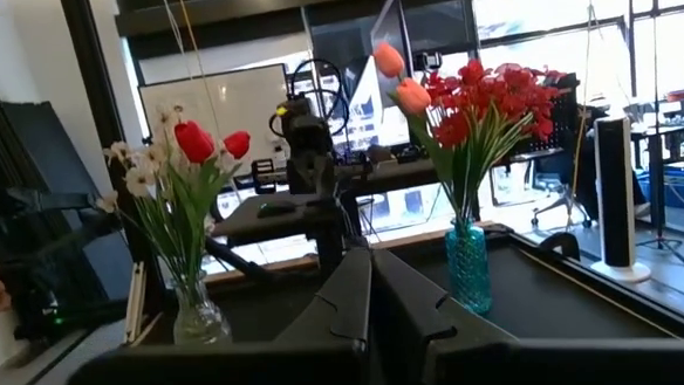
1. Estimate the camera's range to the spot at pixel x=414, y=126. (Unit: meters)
~0.509 m
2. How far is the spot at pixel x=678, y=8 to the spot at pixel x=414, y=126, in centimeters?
~448.1 cm
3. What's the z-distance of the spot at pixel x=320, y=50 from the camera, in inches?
~141.4 in
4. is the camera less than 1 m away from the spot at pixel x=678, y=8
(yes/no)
No
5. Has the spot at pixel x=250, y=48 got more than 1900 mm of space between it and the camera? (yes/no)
Yes
